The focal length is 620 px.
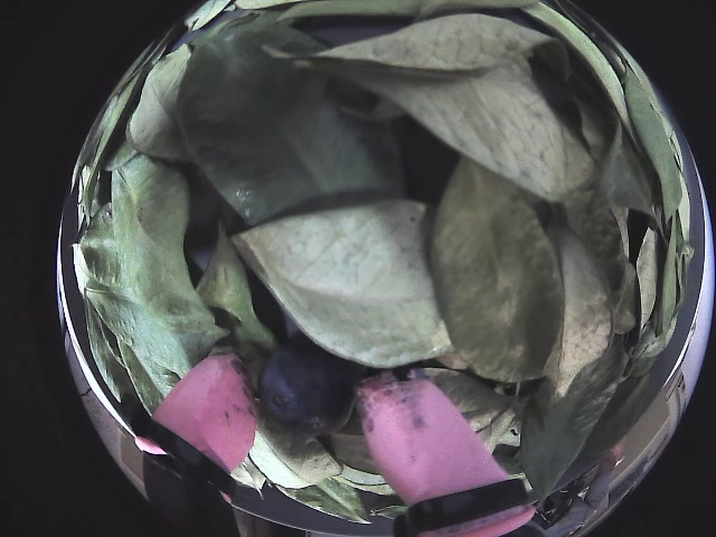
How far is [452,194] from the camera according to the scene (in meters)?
0.104

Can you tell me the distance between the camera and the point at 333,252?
10.2cm

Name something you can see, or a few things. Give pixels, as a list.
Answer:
- blueberry (304, 385)

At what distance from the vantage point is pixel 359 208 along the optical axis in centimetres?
10.2
